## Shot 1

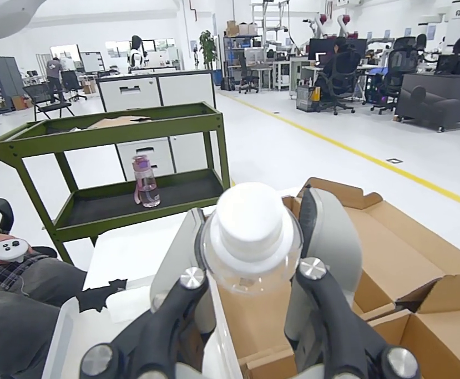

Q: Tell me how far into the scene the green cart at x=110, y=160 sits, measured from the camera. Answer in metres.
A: 3.10 metres.
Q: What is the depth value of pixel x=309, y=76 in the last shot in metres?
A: 4.53 metres.
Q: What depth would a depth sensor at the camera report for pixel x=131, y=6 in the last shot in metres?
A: 6.35 metres.
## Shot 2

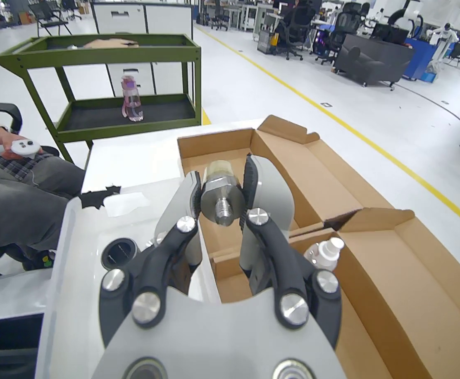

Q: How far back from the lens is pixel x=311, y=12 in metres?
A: 3.22 metres.
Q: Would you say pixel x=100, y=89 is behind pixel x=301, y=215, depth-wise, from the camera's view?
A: Yes.
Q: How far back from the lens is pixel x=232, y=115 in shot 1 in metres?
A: 4.58 metres.
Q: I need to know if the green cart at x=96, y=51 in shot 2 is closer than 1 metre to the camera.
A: Yes.
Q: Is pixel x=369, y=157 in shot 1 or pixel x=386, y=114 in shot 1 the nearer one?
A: Pixel x=369, y=157 in shot 1.
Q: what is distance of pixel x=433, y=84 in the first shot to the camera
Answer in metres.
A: 2.99 metres.
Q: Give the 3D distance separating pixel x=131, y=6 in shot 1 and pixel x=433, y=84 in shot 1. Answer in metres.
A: 6.41 metres.
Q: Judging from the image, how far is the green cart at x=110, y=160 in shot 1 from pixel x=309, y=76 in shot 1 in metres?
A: 3.44 metres.
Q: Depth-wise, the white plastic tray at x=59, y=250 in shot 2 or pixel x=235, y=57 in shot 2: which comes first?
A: The white plastic tray at x=59, y=250 in shot 2.
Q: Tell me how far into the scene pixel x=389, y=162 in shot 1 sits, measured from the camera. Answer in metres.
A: 2.29 metres.
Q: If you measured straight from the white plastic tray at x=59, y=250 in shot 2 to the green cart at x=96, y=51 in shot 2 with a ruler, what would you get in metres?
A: 0.74 metres.
